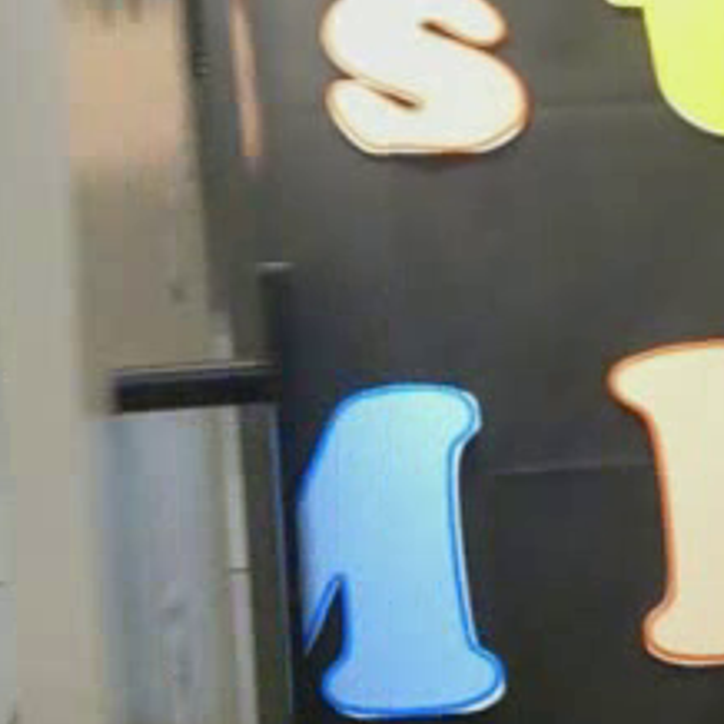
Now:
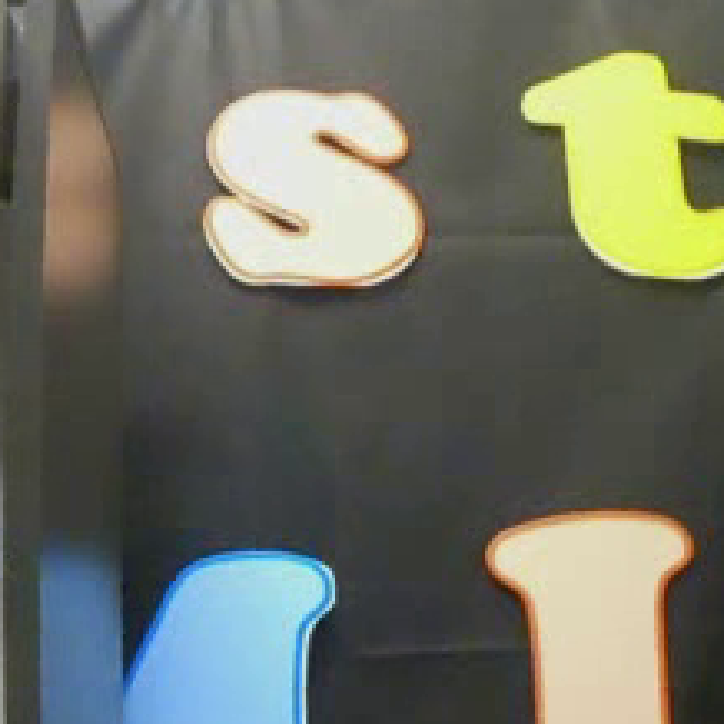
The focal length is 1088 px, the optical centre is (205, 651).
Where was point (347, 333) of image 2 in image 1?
[466, 194]
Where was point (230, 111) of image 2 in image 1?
[339, 5]
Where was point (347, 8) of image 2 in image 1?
out of view
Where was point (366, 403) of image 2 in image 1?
[490, 253]
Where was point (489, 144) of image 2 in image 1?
[578, 25]
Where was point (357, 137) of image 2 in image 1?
[457, 24]
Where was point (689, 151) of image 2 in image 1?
out of view
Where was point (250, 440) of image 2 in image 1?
[390, 288]
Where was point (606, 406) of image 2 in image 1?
[705, 250]
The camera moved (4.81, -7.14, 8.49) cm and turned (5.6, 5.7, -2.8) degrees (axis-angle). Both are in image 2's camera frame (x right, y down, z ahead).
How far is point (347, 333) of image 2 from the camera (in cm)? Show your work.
In image 1: (466, 194)
Lens distortion: too large to triangulate
Estimated depth ≈ 80.4 cm
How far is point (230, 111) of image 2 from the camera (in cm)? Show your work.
In image 1: (339, 5)
Lens distortion: too large to triangulate
Estimated depth ≈ 81.8 cm
